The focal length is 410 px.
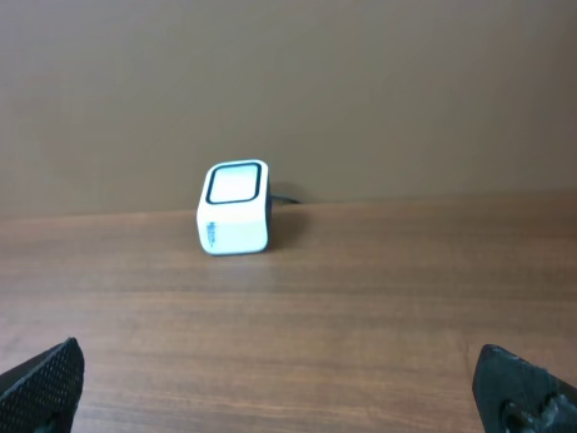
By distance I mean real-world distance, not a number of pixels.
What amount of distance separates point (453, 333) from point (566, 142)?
35.4 centimetres

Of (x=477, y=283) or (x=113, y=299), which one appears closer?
(x=477, y=283)

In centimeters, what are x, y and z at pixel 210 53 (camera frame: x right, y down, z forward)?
(-10.8, -22.8, 56.1)

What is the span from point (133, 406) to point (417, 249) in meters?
0.339

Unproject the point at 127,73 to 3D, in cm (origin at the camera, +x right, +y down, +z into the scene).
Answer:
(-23.9, -21.2, 59.3)

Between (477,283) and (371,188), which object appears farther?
(371,188)

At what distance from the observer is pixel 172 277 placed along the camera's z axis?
19.53 inches

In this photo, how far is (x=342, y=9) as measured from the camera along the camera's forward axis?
0.510 m

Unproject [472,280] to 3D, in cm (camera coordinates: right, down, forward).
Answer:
(18.6, 6.5, 41.4)

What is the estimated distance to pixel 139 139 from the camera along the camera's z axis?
0.640m

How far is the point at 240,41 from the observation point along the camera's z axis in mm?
548

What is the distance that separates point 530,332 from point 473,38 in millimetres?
355

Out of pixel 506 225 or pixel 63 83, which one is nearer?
pixel 506 225

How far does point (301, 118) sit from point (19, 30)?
440mm

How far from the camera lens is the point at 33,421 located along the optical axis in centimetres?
7.6

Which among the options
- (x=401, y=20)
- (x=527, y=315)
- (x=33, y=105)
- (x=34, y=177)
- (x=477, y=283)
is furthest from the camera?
(x=34, y=177)

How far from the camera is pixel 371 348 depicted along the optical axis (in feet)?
1.146

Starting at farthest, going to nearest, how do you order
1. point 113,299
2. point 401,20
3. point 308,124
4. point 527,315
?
point 308,124 → point 401,20 → point 113,299 → point 527,315

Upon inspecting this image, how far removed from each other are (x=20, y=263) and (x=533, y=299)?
65.4 centimetres

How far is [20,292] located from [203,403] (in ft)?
1.119

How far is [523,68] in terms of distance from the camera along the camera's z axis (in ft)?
1.665

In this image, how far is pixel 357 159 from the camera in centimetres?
59.8

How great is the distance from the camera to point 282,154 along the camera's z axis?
613 millimetres
